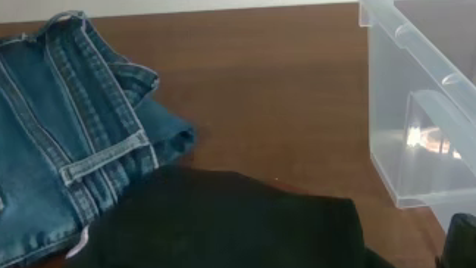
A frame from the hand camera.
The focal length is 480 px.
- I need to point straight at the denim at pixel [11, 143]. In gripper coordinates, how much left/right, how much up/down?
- left 5.7 inches, down 4.7 inches
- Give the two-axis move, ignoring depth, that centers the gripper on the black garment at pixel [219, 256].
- right 0.1 inches, down 4.9 inches
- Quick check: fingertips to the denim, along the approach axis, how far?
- 8.1 inches
